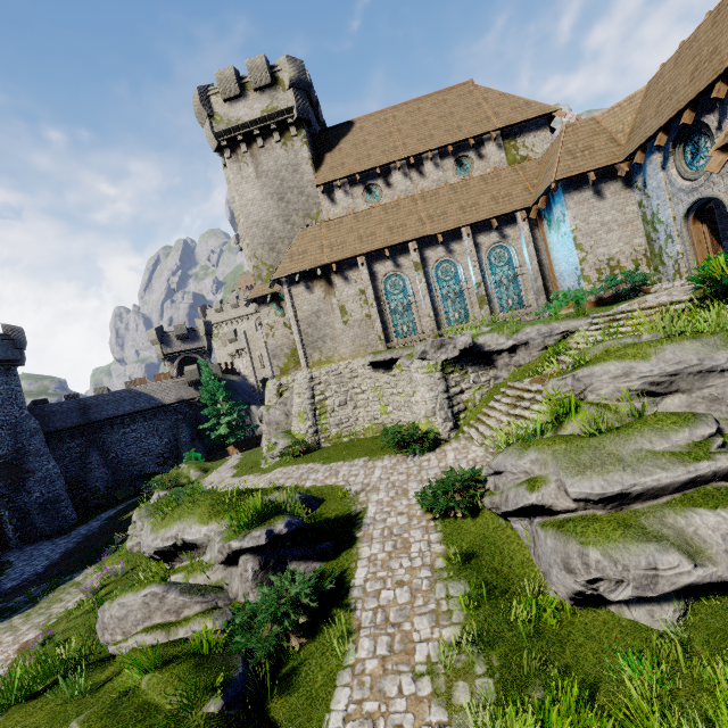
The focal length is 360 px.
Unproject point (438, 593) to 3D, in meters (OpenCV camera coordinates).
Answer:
(1.43, 4.40, 6.99)

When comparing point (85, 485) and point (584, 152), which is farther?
point (85, 485)

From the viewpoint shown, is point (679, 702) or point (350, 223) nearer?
point (679, 702)

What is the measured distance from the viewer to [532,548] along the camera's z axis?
748cm

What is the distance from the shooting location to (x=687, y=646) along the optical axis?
5.18 m

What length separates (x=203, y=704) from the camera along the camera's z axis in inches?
204

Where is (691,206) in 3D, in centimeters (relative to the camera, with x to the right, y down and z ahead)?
(1225, -590, 1363)

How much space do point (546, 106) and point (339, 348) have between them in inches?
768

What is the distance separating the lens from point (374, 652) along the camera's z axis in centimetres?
605

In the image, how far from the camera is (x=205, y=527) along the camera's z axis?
33.0ft

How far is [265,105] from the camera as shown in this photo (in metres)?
24.0

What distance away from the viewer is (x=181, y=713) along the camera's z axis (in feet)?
16.5

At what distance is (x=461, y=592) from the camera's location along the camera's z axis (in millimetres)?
6516

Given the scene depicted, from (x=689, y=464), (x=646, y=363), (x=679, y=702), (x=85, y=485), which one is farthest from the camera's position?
(x=85, y=485)

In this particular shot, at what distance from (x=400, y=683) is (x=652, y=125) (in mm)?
20008

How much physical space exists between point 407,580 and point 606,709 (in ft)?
11.8

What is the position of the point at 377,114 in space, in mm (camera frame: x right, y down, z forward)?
(954, -18209, 26547)

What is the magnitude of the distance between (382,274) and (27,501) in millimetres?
32501

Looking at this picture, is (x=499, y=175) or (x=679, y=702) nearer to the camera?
(x=679, y=702)

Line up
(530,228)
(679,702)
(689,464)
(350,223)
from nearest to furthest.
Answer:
(679,702) < (689,464) < (530,228) < (350,223)

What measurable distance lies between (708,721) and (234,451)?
3581 cm

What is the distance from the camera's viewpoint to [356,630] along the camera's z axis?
6.59 metres

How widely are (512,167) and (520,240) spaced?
4841 mm
